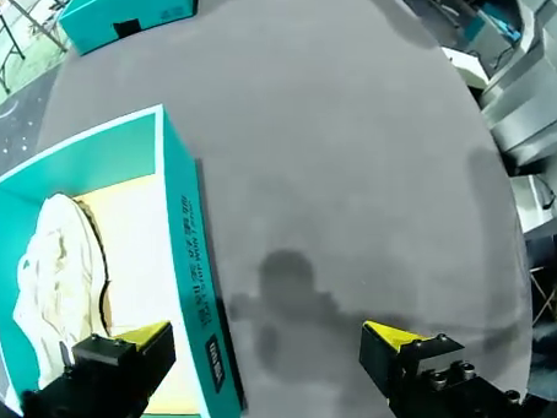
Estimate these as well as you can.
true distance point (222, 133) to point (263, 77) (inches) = 5
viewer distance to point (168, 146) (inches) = 9
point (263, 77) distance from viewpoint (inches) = 16
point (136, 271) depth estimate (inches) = 12
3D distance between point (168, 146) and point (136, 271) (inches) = 7
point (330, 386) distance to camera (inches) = 12
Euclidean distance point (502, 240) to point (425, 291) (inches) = 9
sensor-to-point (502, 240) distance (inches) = 14
